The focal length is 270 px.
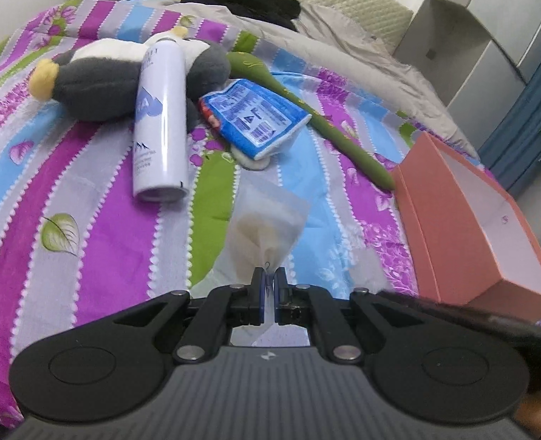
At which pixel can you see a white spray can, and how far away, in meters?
(161, 131), 0.239 meters

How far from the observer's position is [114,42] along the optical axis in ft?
0.836

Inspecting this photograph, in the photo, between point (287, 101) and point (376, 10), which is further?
point (376, 10)

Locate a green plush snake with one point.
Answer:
(326,128)

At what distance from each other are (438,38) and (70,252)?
100.75 inches

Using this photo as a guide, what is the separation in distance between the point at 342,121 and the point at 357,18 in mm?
1590

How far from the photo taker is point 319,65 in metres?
0.582

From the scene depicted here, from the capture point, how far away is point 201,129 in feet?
1.181

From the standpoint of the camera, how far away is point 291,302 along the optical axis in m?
0.098

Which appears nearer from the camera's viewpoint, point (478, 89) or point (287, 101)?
point (287, 101)

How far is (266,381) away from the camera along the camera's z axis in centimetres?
5.0

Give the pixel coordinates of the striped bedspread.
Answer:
[104,237]

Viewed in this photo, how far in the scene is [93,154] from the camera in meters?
0.263

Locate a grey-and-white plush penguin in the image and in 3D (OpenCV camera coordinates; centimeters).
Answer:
[104, 78], at (-19.4, -16.3, 23.1)

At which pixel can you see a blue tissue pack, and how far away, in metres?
(255, 117), 0.347 metres

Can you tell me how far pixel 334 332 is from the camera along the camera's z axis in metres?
0.068

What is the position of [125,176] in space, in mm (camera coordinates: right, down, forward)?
(-163, -48, 264)

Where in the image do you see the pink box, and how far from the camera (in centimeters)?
(475, 223), 24.1 centimeters

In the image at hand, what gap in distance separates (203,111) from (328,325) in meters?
0.360

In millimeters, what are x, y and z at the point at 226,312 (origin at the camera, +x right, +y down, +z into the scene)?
(-15, 31, 85)

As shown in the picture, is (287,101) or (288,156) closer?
(287,101)

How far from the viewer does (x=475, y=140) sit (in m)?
1.817

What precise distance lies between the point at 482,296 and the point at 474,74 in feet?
6.745
